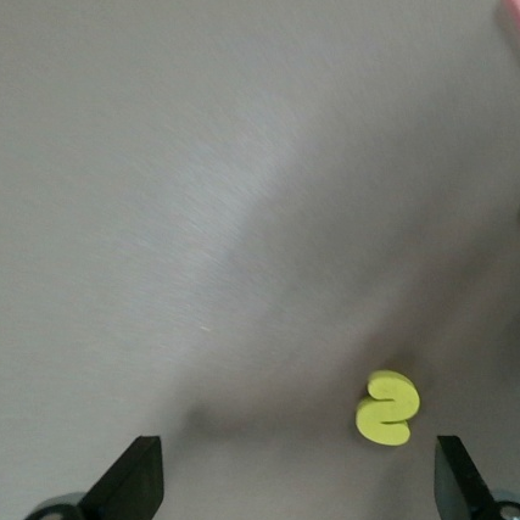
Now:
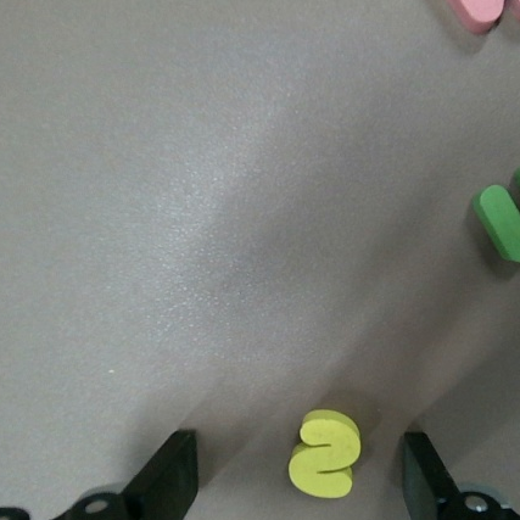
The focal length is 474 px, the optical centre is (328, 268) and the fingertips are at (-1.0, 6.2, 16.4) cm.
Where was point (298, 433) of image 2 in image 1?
[366, 388]
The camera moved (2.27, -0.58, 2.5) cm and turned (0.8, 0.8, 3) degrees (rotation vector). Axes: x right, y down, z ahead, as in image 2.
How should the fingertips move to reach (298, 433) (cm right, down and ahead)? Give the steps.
In image 1: (366, 388)
Lens distortion: small
Corrected for the turn = (366, 388) rotated by (-0.8, -0.8, -3) degrees = (366, 393)
Shift in x = 366 − 298 = 68 px
Pixels from centre = 366 − 328 = 38 px
Depth = (focal length × move right − pixels from centre × move ahead) / shift = (474 × 2.27 − 38 × 2.5) / 68 = (1075.98 − 95) / 68 = 980.98 / 68 = 14.4 cm
Right of the camera = (x − centre x) × depth / focal length = (298 − 328) × 14.4 / 474 = -0.9 cm
Down from the camera = (y − centre y) × depth / focal length = (433 − 268) × 14.4 / 474 = 5.0 cm
Offset = (right, down, depth) − fingertips = (-0.9, 5.0, 14.4) − (-1.0, 6.2, 16.4) = (0.1, -1.2, -2.0) cm
Would closing now pinch that exact spot? maybe
